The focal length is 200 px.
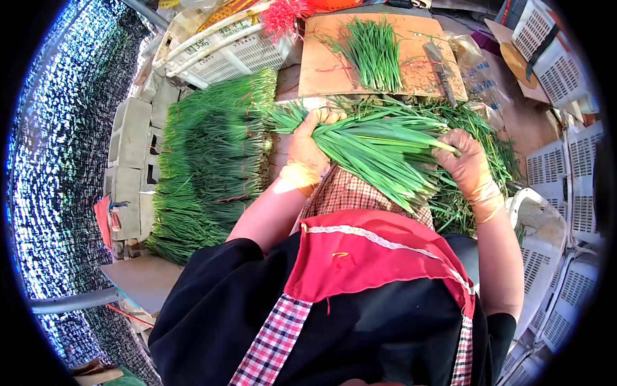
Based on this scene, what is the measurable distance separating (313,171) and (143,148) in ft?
3.39

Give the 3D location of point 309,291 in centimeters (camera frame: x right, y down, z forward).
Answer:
(0.1, 8.6, 14.7)

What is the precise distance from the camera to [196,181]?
0.90 meters

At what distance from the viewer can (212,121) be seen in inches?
33.74

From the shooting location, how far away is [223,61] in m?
0.71

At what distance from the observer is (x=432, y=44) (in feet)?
1.50

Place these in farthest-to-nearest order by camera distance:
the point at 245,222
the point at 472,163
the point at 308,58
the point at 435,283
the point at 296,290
the point at 308,58 → the point at 245,222 → the point at 472,163 → the point at 435,283 → the point at 296,290

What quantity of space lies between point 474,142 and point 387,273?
0.728 ft

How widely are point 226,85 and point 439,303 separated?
112.6cm

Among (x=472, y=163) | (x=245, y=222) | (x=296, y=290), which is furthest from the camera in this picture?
(x=245, y=222)

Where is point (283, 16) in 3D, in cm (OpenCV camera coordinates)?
(-8.0, -54.7, 45.3)

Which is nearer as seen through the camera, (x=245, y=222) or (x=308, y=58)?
(x=245, y=222)

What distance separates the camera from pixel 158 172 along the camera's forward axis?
969mm

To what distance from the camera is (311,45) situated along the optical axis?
58.2cm

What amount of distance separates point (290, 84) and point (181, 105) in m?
0.68

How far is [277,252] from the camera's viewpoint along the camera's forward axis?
0.653 ft

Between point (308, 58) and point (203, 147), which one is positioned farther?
point (203, 147)

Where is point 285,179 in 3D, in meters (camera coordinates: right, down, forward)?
(-0.040, -0.014, 0.331)

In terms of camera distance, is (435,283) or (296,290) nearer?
(296,290)

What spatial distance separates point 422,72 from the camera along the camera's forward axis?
0.47m

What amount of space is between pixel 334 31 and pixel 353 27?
7.8cm

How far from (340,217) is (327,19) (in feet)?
2.57

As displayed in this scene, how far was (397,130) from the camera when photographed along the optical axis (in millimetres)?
266
